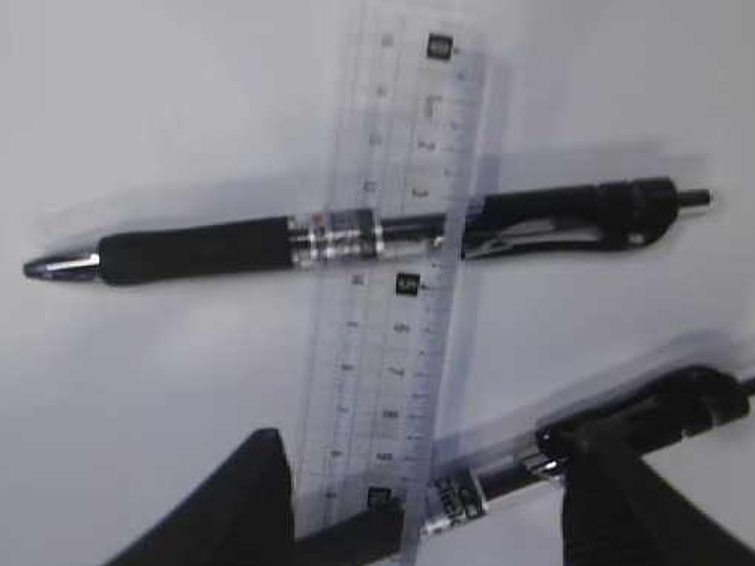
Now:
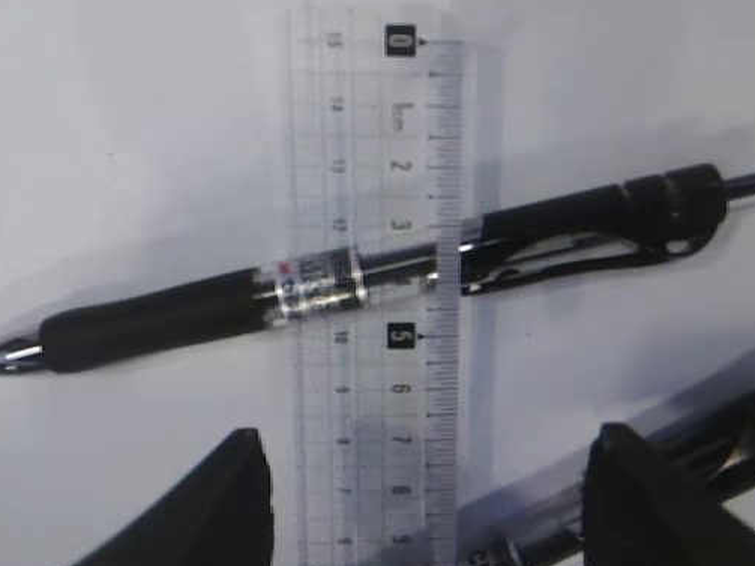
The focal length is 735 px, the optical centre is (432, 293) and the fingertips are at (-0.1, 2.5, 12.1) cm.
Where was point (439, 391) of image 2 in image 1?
[432, 334]
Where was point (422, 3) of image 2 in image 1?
[457, 22]
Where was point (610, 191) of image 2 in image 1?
[587, 189]
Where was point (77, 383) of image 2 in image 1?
[121, 299]
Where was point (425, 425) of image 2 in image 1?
[417, 361]
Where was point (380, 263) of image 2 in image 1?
[398, 223]
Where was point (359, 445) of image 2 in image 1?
[360, 372]
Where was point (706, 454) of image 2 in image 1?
[641, 411]
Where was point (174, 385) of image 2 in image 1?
[205, 310]
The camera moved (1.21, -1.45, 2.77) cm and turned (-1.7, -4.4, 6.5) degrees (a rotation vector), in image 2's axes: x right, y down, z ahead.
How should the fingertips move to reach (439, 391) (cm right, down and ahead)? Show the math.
Match in image 1: (432, 334)
Lens distortion: small
With the camera's turn undone = (432, 334) rotated by (1.7, 4.4, -6.5) degrees = (492, 309)
Disparity in y = 309 - 391 = -82 px
Pixels from centre = 309 - 293 = 16 px
Depth = (focal length × move down - pixels from centre × move ahead) / disparity = (735 × (-1.45) - 16 × 2.77) / (-82) = (-1065.75 - 44.32) / (-82) = -1110.07 / (-82) = 13.5 cm
Right of the camera = (x - centre x) × depth / focal length = (439 - 432) × 13.5 / 735 = 0.1 cm
Down from the camera = (y - centre y) × depth / focal length = (391 - 293) × 13.5 / 735 = 1.8 cm
From the fingertips = (right, down, depth) - fingertips = (0.1, 1.8, 13.5) - (-0.1, 2.5, 12.1) = (0.2, -0.7, 1.4) cm
Between the fingers? no
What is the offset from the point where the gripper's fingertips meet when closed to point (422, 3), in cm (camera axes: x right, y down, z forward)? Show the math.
Match in image 1: (457, 22)
Lens distortion: small
With the camera's turn undone = (457, 22) rotated by (1.7, 4.4, -6.5) degrees = (482, -8)
Disparity in x = 482 - 422 = 60 px
Pixels from centre = 482 - 432 = 50 px
Depth = (focal length × move right - pixels from centre × move ahead) / disparity = (735 × 1.21 - 50 × 2.77) / 60 = (889.35 - 138.5) / 60 = 750.85 / 60 = 12.5 cm
Right of the camera = (x - centre x) × depth / focal length = (422 - 432) × 12.5 / 735 = -0.2 cm
Down from the camera = (y - centre y) × depth / focal length = (3 - 293) × 12.5 / 735 = -4.9 cm
From the fingertips = (right, down, depth) - fingertips = (-0.2, -4.9, 12.5) - (-0.1, 2.5, 12.1) = (-0.1, -7.4, 0.4) cm
Between the fingers? no
